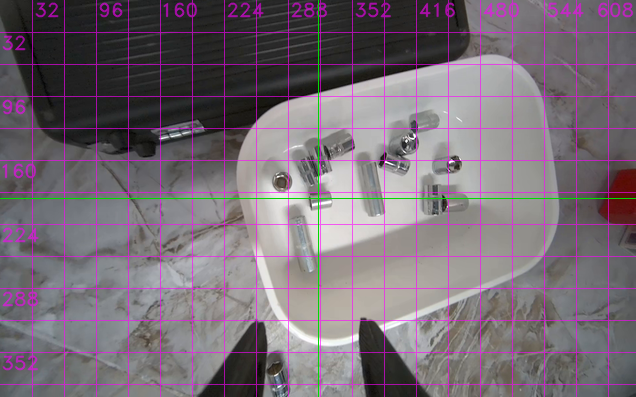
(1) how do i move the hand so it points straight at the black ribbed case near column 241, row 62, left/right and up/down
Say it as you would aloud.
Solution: Left forty-six millimetres / up one hundred one millimetres
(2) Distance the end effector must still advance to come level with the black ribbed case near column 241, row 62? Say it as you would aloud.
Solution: One hundred four millimetres
